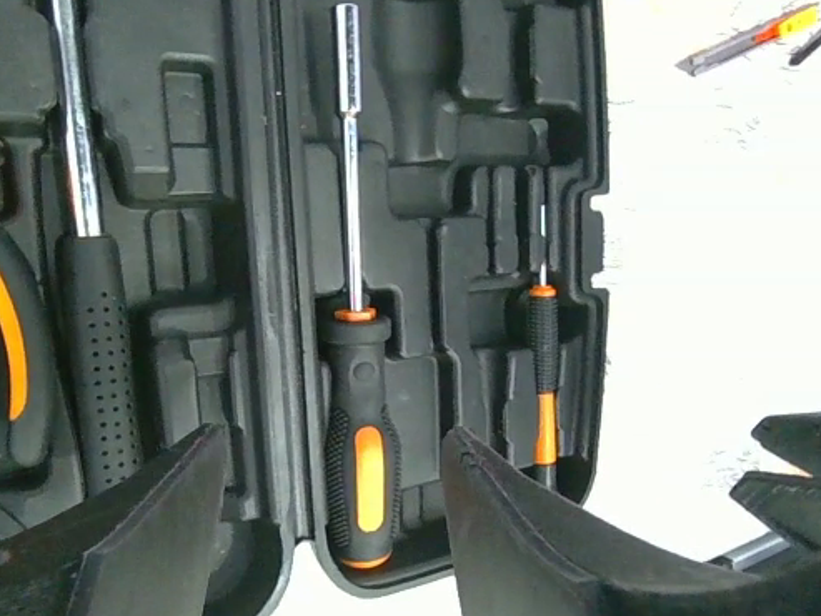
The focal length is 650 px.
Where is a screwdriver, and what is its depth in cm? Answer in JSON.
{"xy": [363, 455], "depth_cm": 23.1}
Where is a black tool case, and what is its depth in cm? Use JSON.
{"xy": [207, 47], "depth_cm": 19.3}
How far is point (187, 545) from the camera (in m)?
0.116
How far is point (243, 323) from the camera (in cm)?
21.2
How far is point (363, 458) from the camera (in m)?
0.231
